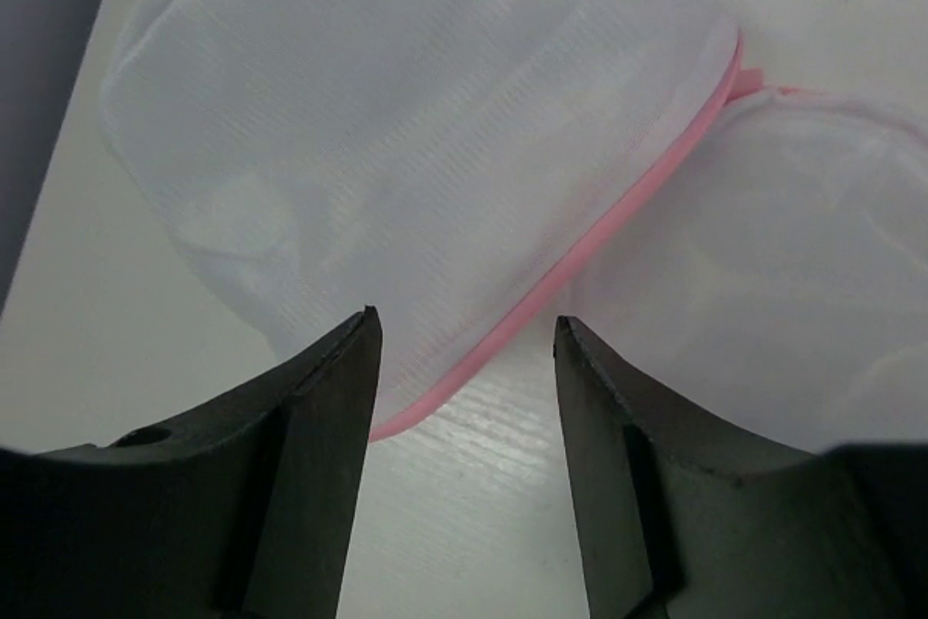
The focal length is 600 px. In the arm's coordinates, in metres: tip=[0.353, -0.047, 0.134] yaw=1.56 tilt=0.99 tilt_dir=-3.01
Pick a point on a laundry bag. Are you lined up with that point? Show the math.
Laundry bag: at (417, 112)
Going straight down, the gripper lands at: (502, 323)
Gap right in the image ≈ -0.024 m
Gap up in the image ≈ 0.065 m
Image right, in the arm's axes = (cos(yaw), sin(yaw)) = (cos(1.56), sin(1.56)) = (0.011, 1.000)
Image up, in the arm's axes = (-sin(yaw), cos(yaw)) = (-1.000, 0.011)
Move = gap right * image right + gap up * image up = -0.024 * (0.011, 1.000) + 0.065 * (-1.000, 0.011) = (-0.065, -0.023) m
Target = tip + move = (0.353, -0.047) + (-0.065, -0.023) = (0.288, -0.070) m
Length of the move = sqrt((-0.065)^2 + (-0.023)^2) = 0.069 m
Lined up (within 0.02 m)? 0.069 >= 0.02, so no
